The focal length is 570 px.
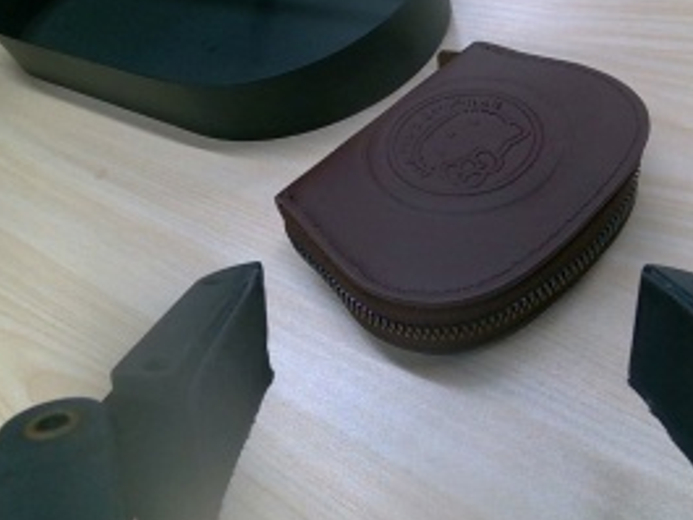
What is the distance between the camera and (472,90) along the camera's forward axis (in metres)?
0.187

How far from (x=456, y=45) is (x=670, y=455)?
18.9cm

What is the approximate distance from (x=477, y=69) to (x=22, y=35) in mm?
314

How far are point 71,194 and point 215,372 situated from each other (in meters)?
0.214

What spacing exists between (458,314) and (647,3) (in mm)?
181

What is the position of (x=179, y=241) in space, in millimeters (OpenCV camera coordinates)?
(-63, -7, 222)

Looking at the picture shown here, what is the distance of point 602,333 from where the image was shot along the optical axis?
0.152 meters

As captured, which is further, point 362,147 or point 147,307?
point 147,307

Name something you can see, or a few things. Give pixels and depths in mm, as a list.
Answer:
- brown zipped leather pouch (474,186): 161 mm

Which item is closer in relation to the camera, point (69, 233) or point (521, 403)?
point (521, 403)

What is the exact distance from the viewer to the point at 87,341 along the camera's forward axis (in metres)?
0.205

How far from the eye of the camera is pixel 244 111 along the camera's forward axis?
23.4 cm

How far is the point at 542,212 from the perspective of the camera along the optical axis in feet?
0.487

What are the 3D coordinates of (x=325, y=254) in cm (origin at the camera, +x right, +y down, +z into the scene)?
(-0.6, -0.1, 16.2)

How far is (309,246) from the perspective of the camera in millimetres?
172

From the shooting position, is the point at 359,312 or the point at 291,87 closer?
the point at 359,312

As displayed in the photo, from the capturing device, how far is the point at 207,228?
22.3 cm

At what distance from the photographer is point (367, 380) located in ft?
0.541
